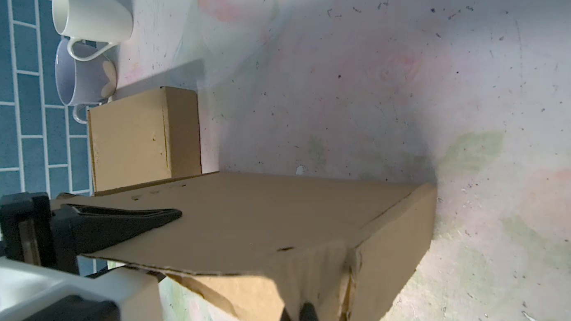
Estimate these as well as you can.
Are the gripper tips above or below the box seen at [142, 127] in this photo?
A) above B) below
B) below
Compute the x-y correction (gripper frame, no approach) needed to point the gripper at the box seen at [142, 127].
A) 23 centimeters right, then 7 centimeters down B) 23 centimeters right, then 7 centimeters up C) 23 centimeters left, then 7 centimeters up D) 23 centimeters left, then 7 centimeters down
D) 23 centimeters left, then 7 centimeters down
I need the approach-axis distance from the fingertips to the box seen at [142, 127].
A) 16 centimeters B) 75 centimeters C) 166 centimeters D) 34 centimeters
D) 34 centimeters
